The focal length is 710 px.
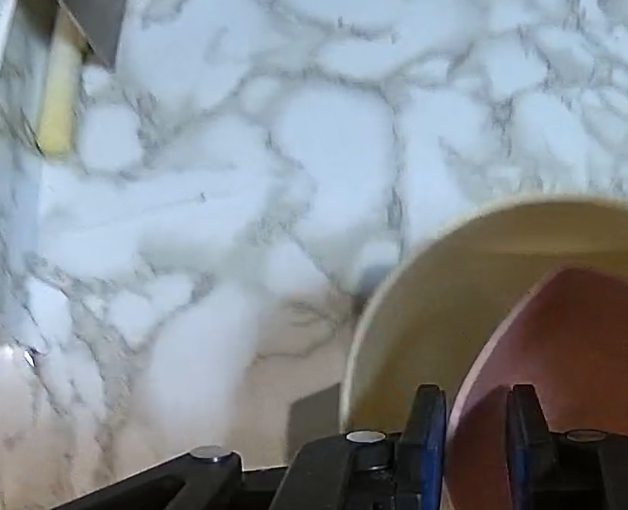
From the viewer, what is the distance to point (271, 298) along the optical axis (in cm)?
29.1

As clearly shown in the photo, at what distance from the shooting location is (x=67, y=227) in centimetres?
32.5

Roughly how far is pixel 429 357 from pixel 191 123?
0.670 ft

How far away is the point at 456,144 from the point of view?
314 mm

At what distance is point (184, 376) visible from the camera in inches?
11.03

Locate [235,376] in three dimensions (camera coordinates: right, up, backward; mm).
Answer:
(-32, -47, -277)

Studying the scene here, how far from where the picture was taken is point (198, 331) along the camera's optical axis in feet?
0.947

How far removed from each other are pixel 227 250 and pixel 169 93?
0.337 feet

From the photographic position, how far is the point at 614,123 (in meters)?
0.307

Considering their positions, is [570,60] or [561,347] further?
[570,60]

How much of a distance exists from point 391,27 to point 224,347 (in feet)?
0.612

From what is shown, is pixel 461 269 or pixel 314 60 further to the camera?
pixel 314 60

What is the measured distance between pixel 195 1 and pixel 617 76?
0.237 m

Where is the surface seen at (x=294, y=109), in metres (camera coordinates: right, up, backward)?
(-0.011, 0.070, -0.337)

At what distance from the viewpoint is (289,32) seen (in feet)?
1.196

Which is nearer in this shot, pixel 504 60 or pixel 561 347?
pixel 561 347

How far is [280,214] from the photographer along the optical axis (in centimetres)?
31.0

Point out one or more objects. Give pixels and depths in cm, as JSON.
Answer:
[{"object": "cream round bowl", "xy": [446, 285], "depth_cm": 18.0}, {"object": "small pink bowl", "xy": [583, 361], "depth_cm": 14.4}, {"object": "marble counter", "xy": [483, 59], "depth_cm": 33.6}]
